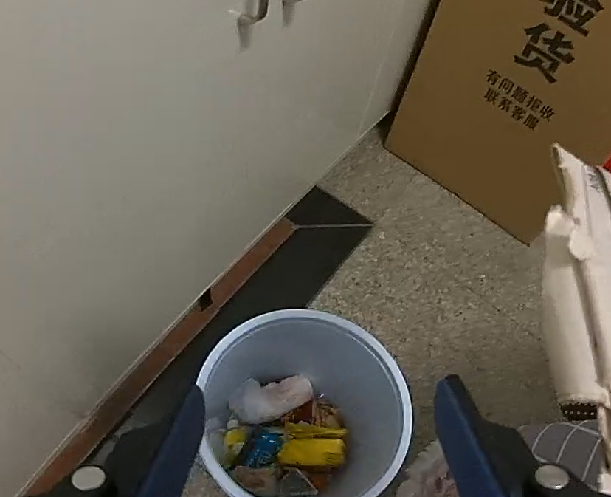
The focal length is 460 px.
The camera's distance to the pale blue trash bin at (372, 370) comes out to 0.540 m.
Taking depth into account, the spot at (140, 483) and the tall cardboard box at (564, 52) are 0.861 m apart.
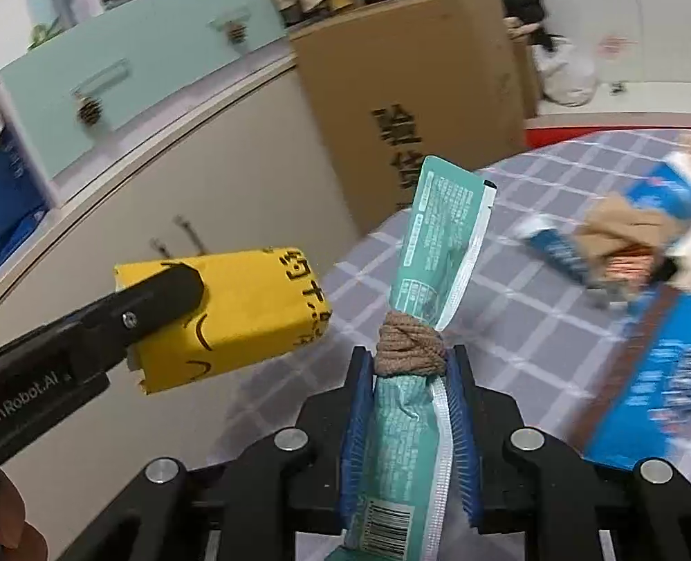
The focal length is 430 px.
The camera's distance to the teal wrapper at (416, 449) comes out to 0.107 m.
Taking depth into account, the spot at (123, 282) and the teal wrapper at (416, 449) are 0.119 m apart.
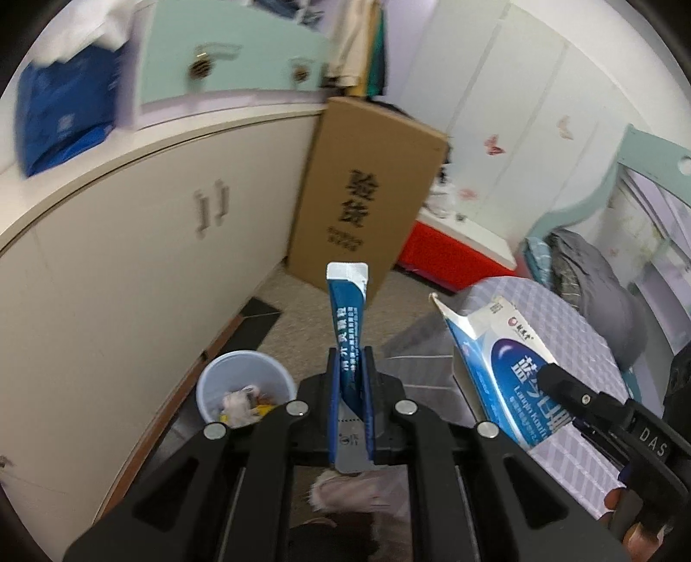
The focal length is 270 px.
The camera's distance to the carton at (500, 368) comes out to 0.179 m.
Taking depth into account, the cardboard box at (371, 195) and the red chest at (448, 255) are 0.643 m apart.
